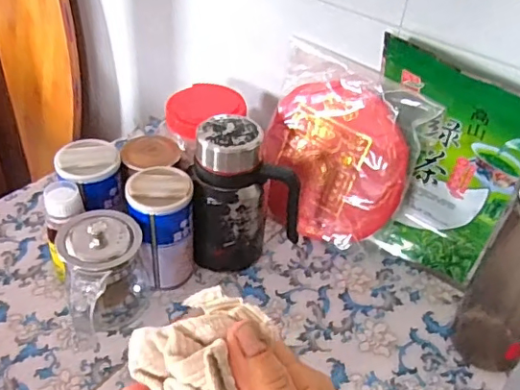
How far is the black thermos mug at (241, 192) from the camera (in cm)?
58.9
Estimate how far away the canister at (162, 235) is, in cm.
56.9
